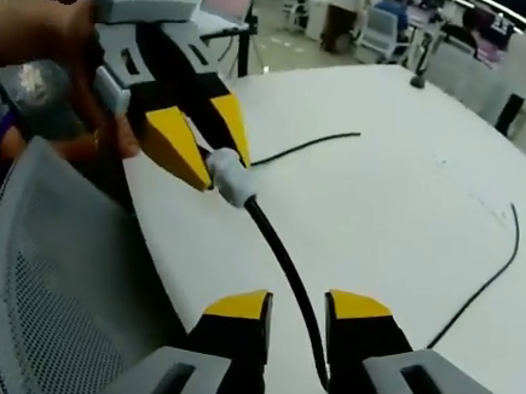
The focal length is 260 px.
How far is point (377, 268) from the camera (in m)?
0.31
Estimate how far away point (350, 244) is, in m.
0.33
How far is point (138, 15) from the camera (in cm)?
12.8
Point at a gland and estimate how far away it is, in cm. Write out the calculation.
Location: (229, 175)
Opposite edges: (210, 151), (249, 200)
Apparent size = sqrt((249 - 210)^2 + (200 - 151)^2) = 63 px
Actual size ≈ 3.2 cm
Depth = focal length * actual size / apparent size = 260 * 3.2 / 63 = 13.2 cm
